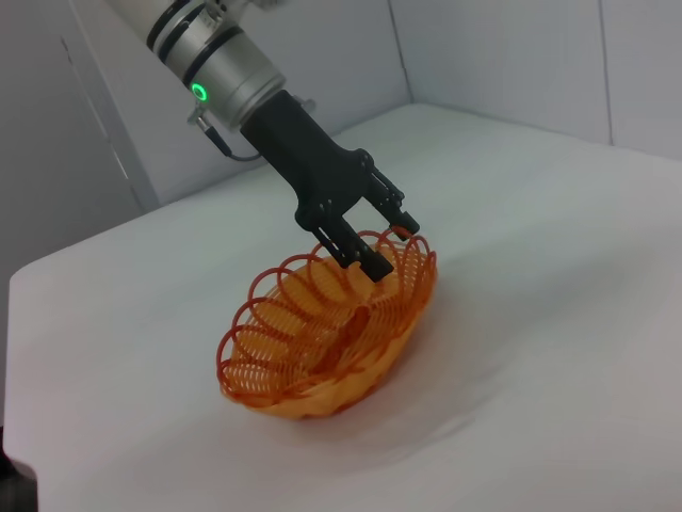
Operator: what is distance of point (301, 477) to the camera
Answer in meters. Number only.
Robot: 0.359
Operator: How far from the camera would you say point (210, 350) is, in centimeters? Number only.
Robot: 50.2
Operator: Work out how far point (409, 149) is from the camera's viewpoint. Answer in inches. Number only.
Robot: 30.3
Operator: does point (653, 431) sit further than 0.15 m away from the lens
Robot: yes
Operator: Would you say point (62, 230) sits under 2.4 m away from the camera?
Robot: yes
